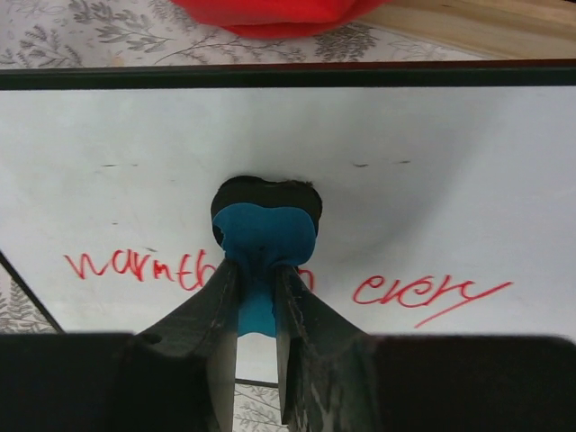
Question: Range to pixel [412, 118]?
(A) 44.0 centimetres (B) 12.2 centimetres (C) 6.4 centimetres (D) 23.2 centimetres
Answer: B

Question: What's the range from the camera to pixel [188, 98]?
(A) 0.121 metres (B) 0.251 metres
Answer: A

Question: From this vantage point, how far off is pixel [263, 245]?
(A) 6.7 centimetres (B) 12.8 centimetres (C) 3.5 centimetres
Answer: B

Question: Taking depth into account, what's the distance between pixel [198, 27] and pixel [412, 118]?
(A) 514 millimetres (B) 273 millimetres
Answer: B

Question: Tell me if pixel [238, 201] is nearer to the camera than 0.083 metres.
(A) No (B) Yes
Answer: A

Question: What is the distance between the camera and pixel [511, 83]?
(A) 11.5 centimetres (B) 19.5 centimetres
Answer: A

